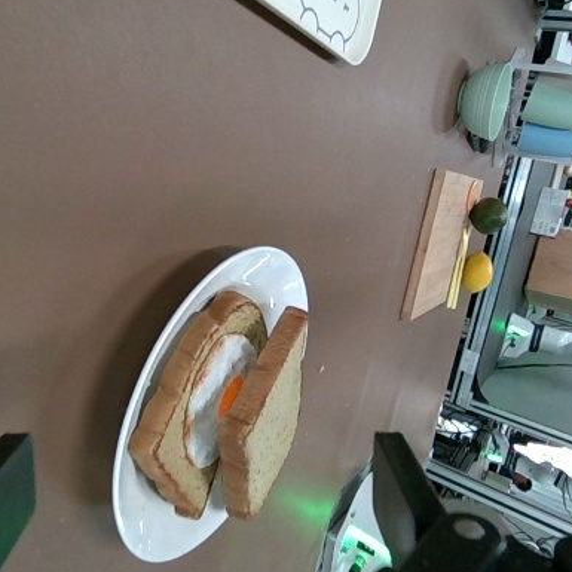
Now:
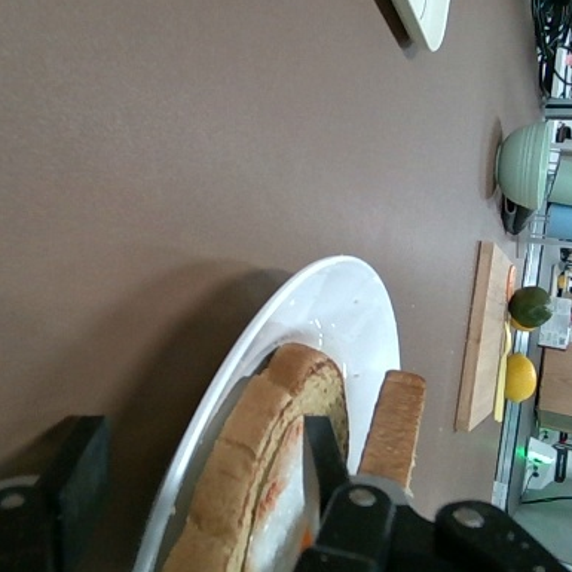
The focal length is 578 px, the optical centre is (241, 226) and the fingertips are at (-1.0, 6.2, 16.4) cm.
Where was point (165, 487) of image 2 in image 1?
[143, 374]
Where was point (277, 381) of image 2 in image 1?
[212, 315]
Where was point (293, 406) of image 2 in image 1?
[220, 330]
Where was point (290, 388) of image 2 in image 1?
[218, 320]
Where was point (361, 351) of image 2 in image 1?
[278, 291]
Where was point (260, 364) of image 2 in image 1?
[205, 304]
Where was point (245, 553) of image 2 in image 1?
[187, 403]
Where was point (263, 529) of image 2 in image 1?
[196, 393]
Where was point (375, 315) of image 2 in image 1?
[285, 270]
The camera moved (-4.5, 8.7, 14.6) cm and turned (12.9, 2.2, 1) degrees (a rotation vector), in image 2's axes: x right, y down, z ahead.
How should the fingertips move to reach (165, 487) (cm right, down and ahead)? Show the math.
Same point in image 1: (143, 374)
Lens distortion: small
Without the rotation = (143, 374) rotated by (-12.9, -2.2, -1) degrees = (114, 528)
Disparity in x = 114 - 165 = -51 px
Pixels from centre = 114 - 241 = -127 px
Depth = (focal length * move right - pixels from centre * move ahead) / disparity = (578 * (-4.5) - (-127) * 14.6) / (-51) = (-2601 - (-1854.2)) / (-51) = -746.8 / (-51) = 14.6 cm
Right of the camera = (x - centre x) * depth / focal length = (165 - 241) * 14.6 / 578 = -1.9 cm
Down from the camera = (y - centre y) * depth / focal length = (487 - 226) * 14.6 / 578 = 6.6 cm
From the fingertips = (right, down, depth) - fingertips = (-1.9, 6.6, 14.6) - (-1.0, 6.2, 16.4) = (-0.9, 0.4, -1.8) cm
If I closed now, would that point be between the fingertips? yes
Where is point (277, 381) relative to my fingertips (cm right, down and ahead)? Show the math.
Same point in image 1: (212, 315)
Lens distortion: small
Without the rotation = (212, 315) rotated by (-12.9, -2.2, -1) degrees = (190, 457)
Disparity in x = 190 - 277 = -87 px
Pixels from centre = 190 - 241 = -51 px
Depth = (focal length * move right - pixels from centre * move ahead) / disparity = (578 * (-4.5) - (-51) * 14.6) / (-87) = (-2601 - (-744.6)) / (-87) = -1856.4 / (-87) = 21.3 cm
Right of the camera = (x - centre x) * depth / focal length = (277 - 241) * 21.3 / 578 = 1.3 cm
Down from the camera = (y - centre y) * depth / focal length = (381 - 226) * 21.3 / 578 = 5.7 cm
From the fingertips = (right, down, depth) - fingertips = (1.3, 5.7, 21.3) - (-1.0, 6.2, 16.4) = (2.3, -0.5, 4.9) cm
If I closed now, would that point be between the fingertips? no
